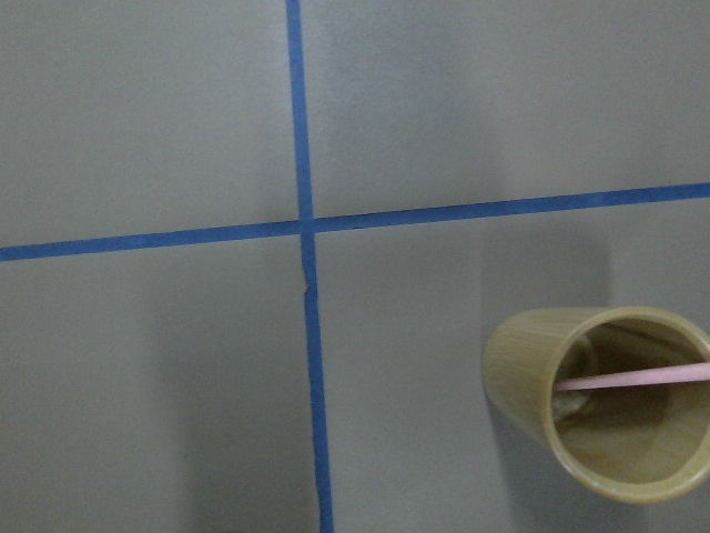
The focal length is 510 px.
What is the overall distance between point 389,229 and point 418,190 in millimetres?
34

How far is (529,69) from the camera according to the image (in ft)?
1.183

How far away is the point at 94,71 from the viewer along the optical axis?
0.371 meters

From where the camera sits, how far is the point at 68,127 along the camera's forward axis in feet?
1.212

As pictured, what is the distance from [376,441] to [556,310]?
0.482 feet

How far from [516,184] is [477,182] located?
27 mm

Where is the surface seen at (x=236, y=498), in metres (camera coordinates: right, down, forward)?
(-0.082, 0.159, 0.350)

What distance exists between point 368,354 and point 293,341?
53 millimetres

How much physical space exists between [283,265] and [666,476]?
0.814 feet

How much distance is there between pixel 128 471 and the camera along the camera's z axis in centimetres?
35.4

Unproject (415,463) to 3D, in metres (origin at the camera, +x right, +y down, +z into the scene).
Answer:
(0.040, 0.135, 0.347)

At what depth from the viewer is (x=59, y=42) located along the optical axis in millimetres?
373

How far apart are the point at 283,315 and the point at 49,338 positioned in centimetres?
16.7

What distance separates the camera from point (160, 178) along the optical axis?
1.198ft

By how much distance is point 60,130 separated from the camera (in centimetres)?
36.9

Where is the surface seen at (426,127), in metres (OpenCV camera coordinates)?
(0.049, -0.097, 0.361)

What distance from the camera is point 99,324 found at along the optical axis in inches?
14.21

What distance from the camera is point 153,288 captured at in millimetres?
361
